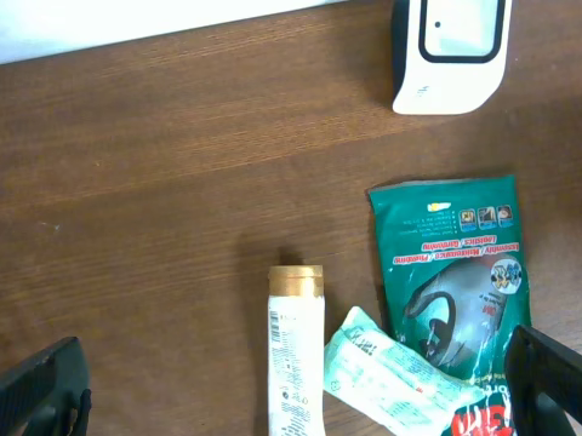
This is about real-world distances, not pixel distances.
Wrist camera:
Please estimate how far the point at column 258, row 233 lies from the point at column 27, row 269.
The estimated distance from the point at column 27, row 269 to the point at column 258, row 233 is 21.8 centimetres.

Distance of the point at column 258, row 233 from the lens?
The depth of the point at column 258, row 233 is 37.9 centimetres.

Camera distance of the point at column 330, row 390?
The camera is separated from the point at column 330, row 390 by 35.1 centimetres.

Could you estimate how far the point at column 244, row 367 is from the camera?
From where the picture was taken, the point at column 244, row 367 is about 36.3 centimetres away.

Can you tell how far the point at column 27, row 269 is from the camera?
From the viewpoint of this photo, the point at column 27, row 269 is 36.1 centimetres away.

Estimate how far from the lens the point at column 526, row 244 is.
The camera sees the point at column 526, row 244 at a depth of 39.5 centimetres.

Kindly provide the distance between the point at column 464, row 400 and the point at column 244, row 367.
A straight line from the point at column 464, row 400 to the point at column 244, row 367 would be 19.2 centimetres long.

